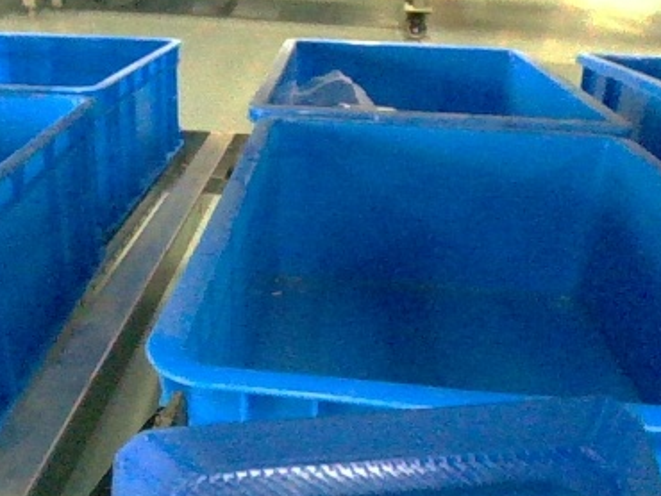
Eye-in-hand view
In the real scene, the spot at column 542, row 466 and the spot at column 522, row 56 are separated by 1037 mm, point to point.
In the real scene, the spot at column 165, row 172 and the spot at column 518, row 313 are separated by 543 mm, point to point.
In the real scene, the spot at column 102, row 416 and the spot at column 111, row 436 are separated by 19 mm, point to point.
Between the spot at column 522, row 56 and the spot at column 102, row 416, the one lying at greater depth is the spot at column 522, row 56.
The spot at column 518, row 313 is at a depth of 660 mm.
